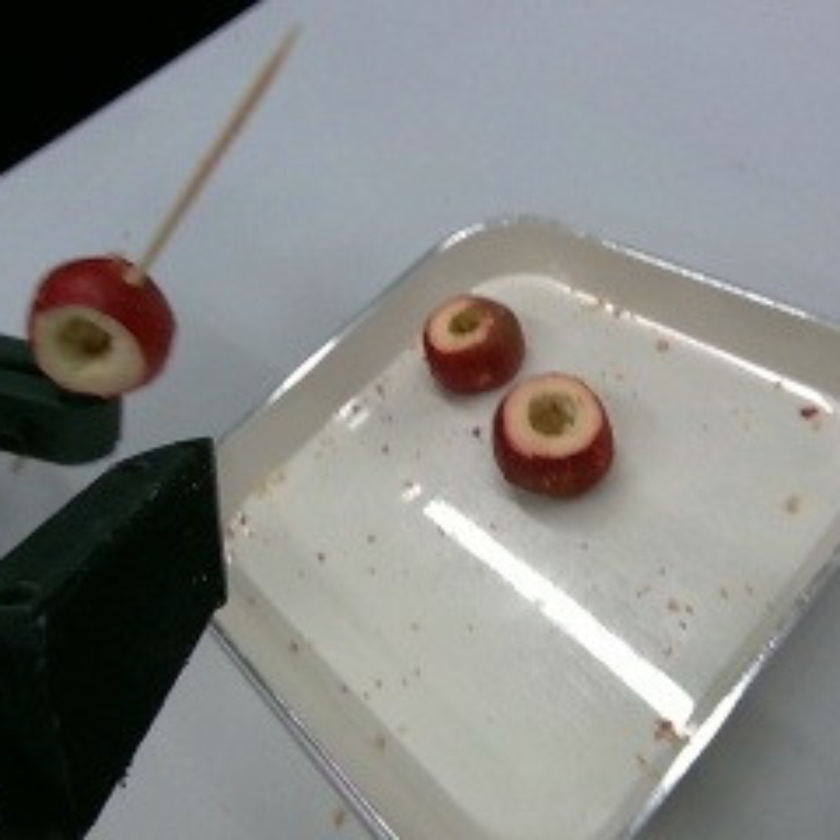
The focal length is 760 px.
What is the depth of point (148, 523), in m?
0.08
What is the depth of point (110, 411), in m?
0.19
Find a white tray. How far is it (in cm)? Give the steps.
Location: (778, 369)
Endpoints: (326, 778), (698, 279)
Span in the image = √((698 - 326)² + (778 - 279)²) = 622 px
Actual span ≈ 15.2 cm
Distance = focal length · actual span / span in the image = 760 · 15.2 / 622 = 18.6 cm
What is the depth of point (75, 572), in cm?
6.4
